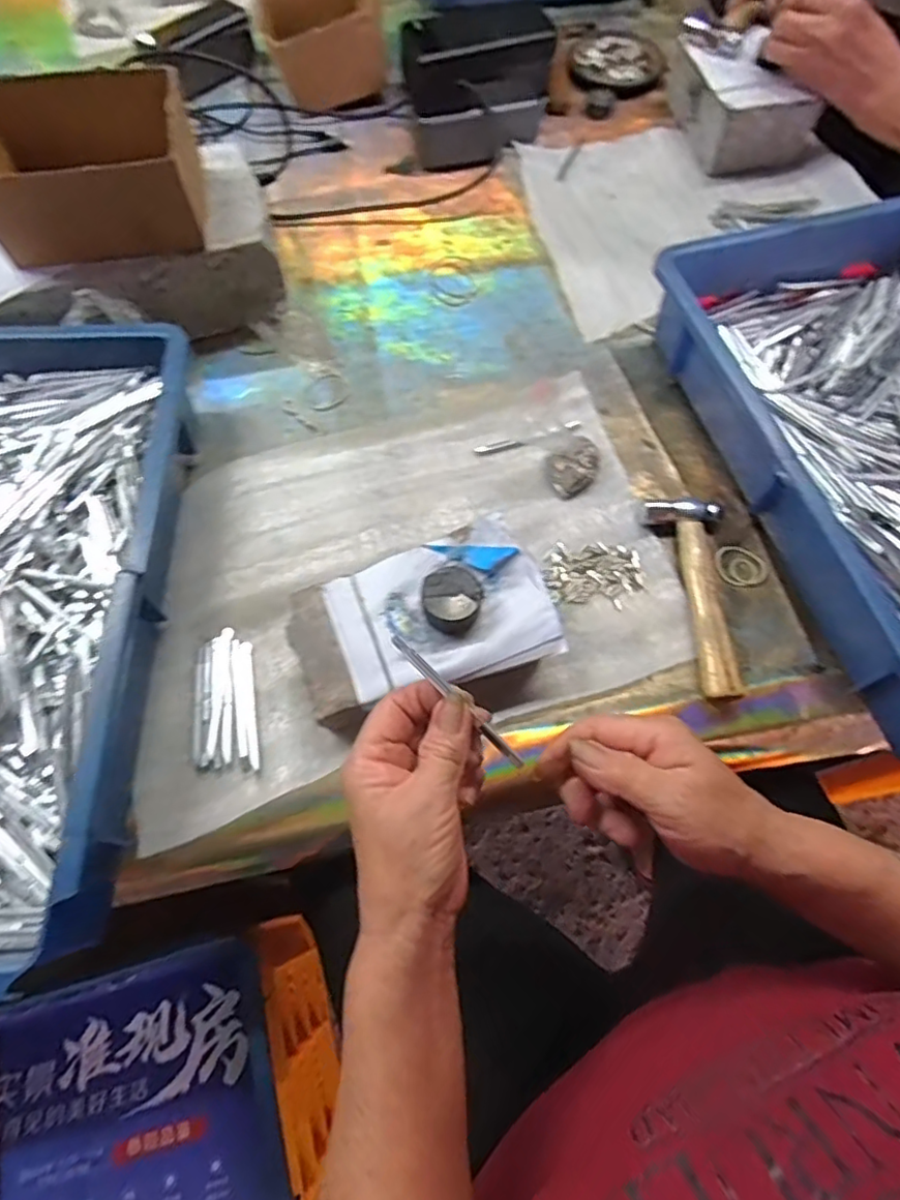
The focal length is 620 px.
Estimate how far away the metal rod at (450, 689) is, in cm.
30.4
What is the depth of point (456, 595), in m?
0.393
